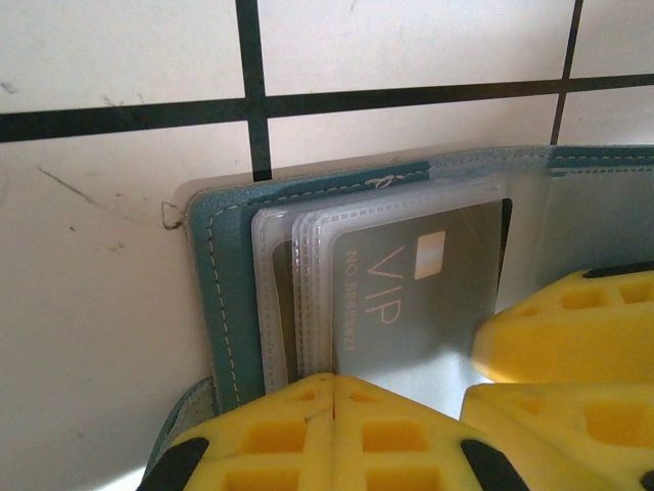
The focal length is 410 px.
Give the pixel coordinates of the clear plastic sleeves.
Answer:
(271, 297)

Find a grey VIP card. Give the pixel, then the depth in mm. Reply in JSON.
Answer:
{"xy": [409, 308], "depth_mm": 95}

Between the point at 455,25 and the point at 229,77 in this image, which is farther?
the point at 455,25

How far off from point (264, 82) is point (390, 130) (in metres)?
0.032

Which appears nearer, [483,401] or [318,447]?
[318,447]

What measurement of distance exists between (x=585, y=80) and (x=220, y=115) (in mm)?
118

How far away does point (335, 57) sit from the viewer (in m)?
0.080

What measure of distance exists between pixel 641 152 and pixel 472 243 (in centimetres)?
5.7

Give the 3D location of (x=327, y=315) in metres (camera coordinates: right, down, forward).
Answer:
(0.000, 0.014, 0.083)

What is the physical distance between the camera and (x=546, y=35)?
0.110 meters

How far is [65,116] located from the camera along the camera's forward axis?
0.060m

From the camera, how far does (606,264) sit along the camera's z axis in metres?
0.119

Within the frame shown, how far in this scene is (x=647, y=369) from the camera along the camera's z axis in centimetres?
9.3

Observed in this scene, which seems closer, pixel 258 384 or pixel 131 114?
pixel 131 114

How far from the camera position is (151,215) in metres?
0.071

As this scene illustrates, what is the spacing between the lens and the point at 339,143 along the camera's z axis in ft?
0.285

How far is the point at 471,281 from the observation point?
0.104 meters

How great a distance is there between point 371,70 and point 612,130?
0.111 m

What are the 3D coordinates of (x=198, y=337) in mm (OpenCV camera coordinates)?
(-26, 19, 84)
